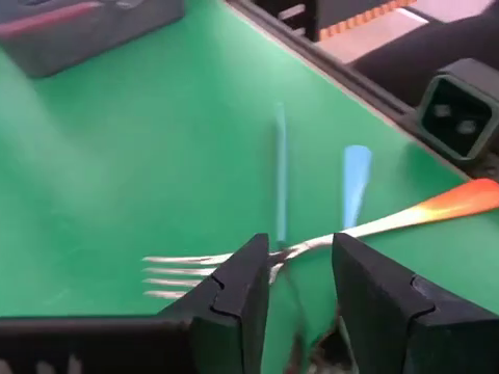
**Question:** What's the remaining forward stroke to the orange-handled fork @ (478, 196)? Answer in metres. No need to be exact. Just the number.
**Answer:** 0.09

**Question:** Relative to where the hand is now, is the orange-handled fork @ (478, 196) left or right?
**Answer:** right

